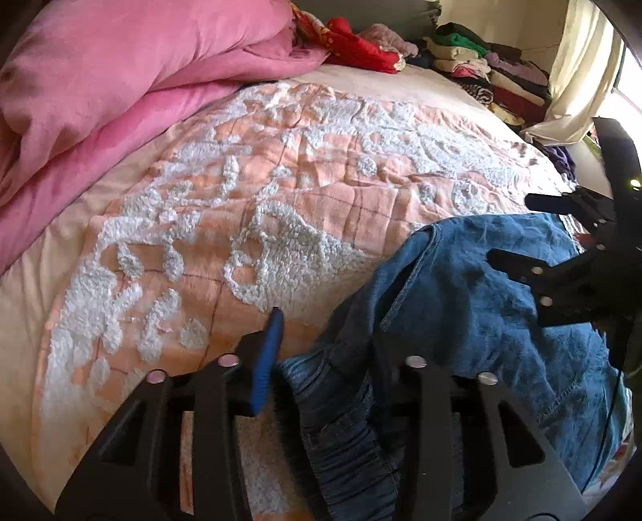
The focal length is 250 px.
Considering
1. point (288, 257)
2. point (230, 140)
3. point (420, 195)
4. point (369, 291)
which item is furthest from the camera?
point (230, 140)

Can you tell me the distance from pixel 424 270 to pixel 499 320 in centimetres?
7.1

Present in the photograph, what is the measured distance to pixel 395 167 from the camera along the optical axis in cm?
24.2

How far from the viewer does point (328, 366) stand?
9.5cm

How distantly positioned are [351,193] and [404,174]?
91mm

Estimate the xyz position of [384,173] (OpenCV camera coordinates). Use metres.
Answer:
(0.063, -0.081, 0.228)

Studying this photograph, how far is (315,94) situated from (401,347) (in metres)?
0.43

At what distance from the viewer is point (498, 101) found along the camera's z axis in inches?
41.70

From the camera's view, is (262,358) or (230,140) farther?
(230,140)

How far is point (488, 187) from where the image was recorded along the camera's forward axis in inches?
10.20

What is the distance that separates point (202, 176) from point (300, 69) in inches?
19.54

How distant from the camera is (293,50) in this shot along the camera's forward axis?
1.933 feet

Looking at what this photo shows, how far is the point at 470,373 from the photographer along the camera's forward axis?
11.0 cm

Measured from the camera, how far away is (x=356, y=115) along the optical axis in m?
0.31

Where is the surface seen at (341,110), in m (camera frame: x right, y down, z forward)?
(0.031, -0.209, 0.311)

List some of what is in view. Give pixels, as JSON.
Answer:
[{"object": "cream curtain", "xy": [578, 72]}, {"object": "pink duvet", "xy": [120, 80]}]

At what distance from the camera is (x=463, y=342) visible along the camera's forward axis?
11.9 cm

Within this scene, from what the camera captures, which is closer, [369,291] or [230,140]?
[369,291]
